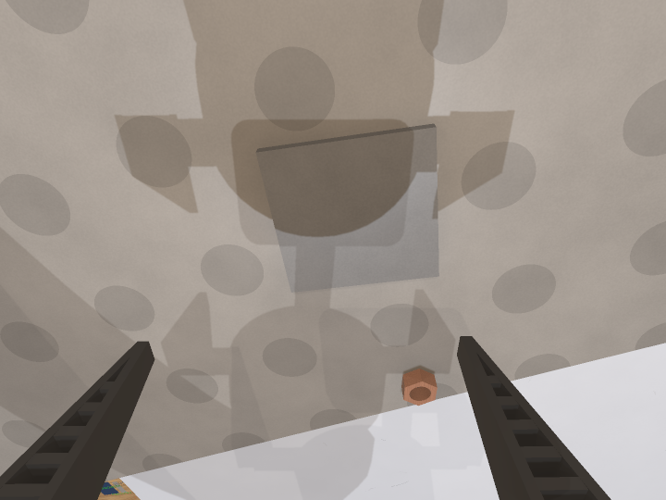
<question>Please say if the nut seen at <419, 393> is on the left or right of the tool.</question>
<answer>right</answer>
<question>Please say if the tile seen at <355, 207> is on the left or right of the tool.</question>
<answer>right</answer>
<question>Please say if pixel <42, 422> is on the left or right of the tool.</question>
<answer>left</answer>
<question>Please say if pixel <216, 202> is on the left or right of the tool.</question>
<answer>left</answer>
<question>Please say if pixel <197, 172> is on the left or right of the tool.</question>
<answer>left</answer>
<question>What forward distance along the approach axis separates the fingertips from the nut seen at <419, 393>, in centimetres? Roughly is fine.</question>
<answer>6 centimetres</answer>
